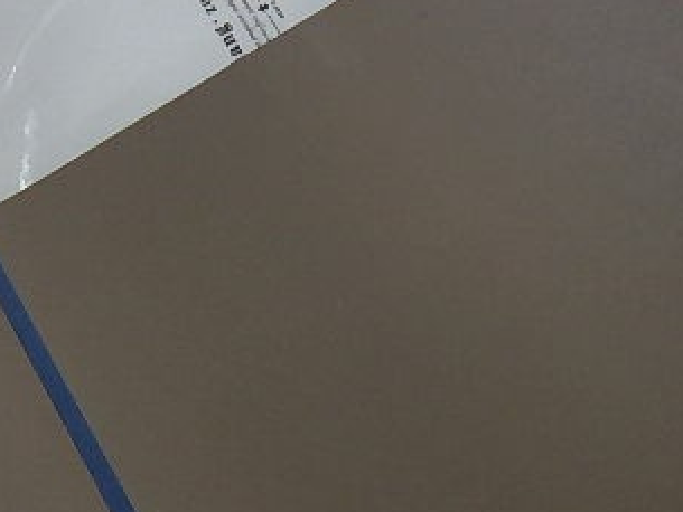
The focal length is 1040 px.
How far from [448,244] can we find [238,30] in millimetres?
292

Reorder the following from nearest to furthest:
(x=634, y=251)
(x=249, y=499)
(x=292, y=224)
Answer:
(x=249, y=499) → (x=634, y=251) → (x=292, y=224)

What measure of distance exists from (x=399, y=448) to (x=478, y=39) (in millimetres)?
232

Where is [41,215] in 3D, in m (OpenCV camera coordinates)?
(-0.159, -0.021, 0.555)

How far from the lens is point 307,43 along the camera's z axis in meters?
0.584

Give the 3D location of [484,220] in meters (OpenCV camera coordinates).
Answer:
(0.070, -0.017, 0.514)

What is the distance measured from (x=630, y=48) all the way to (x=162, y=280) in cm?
26.8

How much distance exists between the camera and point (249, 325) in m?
0.505

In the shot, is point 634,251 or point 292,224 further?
point 292,224

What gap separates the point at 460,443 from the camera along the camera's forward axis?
0.461 metres

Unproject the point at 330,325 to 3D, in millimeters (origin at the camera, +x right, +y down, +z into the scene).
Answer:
(-5, 33, 499)

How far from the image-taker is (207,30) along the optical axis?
0.735 meters

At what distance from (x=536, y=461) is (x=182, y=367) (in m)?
0.173

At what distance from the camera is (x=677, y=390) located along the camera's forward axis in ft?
1.502

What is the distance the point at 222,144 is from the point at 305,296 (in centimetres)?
10.4

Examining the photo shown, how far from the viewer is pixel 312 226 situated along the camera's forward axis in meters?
0.527

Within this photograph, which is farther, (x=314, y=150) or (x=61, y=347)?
(x=314, y=150)

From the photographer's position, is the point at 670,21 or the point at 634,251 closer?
the point at 634,251

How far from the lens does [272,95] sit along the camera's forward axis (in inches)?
22.46

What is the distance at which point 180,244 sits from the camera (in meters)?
0.533

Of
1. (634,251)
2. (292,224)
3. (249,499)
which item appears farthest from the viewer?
(292,224)

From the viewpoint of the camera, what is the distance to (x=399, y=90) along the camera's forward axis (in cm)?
56.0

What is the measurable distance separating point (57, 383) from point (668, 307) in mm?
293
